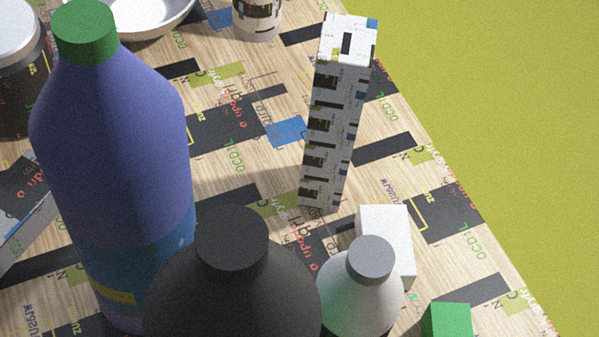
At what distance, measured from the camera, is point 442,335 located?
0.55 meters

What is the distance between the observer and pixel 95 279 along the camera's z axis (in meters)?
0.50

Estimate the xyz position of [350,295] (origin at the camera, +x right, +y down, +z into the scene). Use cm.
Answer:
(3.3, 8.1, 45.3)

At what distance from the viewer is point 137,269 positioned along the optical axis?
0.47m

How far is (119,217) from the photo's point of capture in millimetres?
413

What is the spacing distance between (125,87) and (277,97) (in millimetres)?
365

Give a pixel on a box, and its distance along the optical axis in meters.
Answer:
[335, 107], 0.526 meters

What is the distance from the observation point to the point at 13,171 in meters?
0.61

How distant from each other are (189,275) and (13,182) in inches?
14.13

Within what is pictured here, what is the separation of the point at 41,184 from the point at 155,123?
0.870 ft

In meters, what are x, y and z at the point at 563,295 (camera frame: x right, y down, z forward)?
(0.582, 0.279, 1.554)

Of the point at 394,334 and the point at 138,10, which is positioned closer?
the point at 394,334

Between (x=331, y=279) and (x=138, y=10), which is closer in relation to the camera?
(x=331, y=279)

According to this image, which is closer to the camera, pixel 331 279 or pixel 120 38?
pixel 331 279

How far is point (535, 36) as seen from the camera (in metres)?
1.99

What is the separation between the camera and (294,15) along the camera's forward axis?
78.6 cm

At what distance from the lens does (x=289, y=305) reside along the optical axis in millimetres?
317

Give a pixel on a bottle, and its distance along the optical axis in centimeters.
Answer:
(113,159), 37.5 centimeters

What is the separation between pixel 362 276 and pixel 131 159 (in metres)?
0.16
